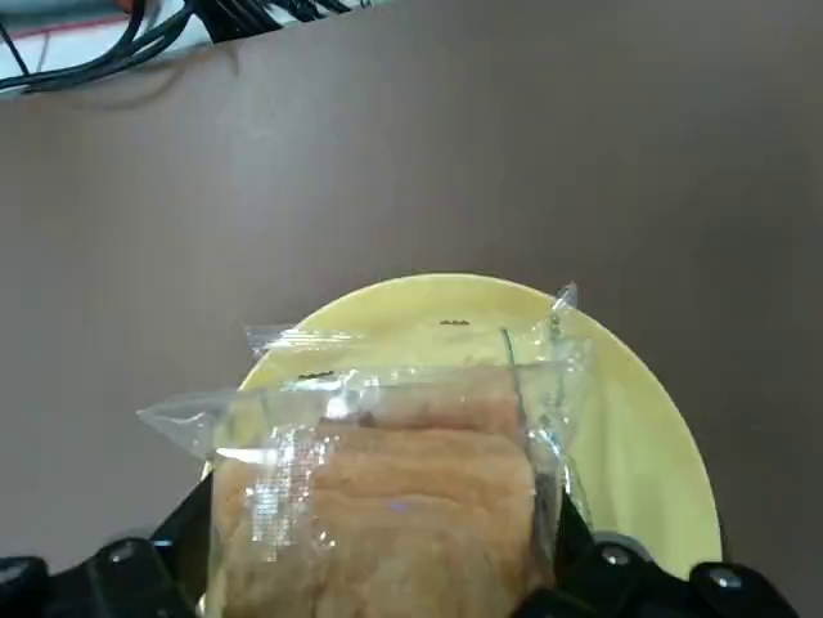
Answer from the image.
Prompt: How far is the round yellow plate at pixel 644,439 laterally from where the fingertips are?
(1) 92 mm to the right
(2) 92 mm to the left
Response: (1)

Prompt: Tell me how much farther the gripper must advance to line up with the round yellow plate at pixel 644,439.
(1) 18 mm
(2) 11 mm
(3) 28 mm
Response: (3)

